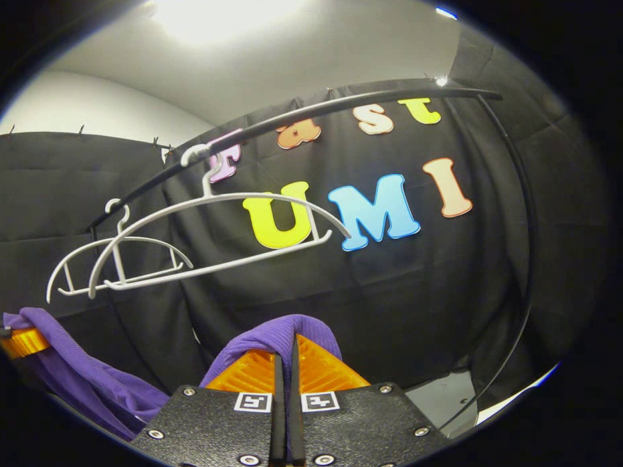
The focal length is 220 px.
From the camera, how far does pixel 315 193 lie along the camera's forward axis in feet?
2.83

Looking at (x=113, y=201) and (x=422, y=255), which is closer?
(x=113, y=201)

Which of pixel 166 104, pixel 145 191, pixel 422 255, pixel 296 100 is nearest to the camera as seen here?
pixel 145 191

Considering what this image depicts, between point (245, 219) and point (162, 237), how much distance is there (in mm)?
519

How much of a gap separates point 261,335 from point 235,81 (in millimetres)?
2671

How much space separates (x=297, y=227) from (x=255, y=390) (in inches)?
31.57

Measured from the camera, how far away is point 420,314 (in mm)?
742

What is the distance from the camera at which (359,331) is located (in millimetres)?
780

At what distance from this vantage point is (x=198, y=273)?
8.93 inches

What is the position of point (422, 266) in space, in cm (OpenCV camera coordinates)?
(43.5, 14.2, 75.0)

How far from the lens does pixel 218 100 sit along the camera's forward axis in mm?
1957

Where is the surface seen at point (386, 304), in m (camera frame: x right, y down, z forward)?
(0.301, 0.312, 0.769)

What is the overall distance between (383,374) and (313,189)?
100.5 cm

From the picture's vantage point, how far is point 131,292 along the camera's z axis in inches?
26.71

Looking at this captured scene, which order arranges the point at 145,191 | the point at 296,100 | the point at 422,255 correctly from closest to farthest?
the point at 145,191 < the point at 422,255 < the point at 296,100

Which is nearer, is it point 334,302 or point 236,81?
point 334,302

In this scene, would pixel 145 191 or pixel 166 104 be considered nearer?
pixel 145 191

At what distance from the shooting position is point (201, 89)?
5.448ft

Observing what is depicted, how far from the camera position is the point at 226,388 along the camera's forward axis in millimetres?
69

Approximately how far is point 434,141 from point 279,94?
2244mm

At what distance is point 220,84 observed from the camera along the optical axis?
1682 millimetres

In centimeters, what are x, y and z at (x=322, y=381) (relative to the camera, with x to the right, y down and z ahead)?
(0.8, 8.2, 8.2)

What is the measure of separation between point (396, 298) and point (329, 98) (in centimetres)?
110.5
